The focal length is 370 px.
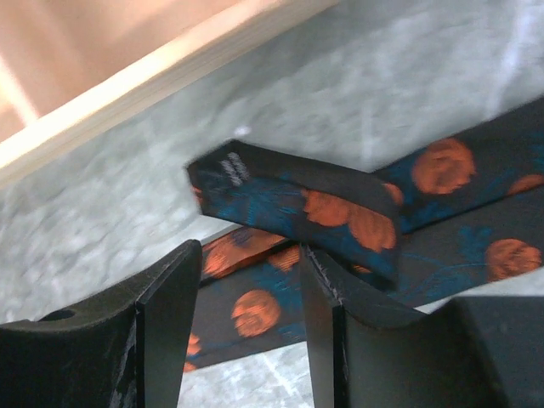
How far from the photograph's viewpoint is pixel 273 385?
197 millimetres

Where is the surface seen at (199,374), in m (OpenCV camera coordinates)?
(-0.040, 0.092, 0.199)

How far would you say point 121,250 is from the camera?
0.586 ft

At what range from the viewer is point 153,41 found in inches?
5.66

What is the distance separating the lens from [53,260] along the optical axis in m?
0.18

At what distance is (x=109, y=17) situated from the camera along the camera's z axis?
14.2 centimetres

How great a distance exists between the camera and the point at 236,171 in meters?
0.15

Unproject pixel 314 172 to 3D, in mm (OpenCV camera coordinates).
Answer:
(17, -13, 151)

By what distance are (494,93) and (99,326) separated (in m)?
0.15

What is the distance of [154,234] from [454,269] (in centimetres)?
13.6

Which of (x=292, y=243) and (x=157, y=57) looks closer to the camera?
(x=157, y=57)

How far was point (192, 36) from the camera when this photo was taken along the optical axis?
10.0 cm

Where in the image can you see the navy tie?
(441,166)

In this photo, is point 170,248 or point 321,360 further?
point 170,248

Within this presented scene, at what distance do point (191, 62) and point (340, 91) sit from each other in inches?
2.47

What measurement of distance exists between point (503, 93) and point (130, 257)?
0.18 meters

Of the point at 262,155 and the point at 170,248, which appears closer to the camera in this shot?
the point at 262,155

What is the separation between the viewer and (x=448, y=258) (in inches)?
6.22
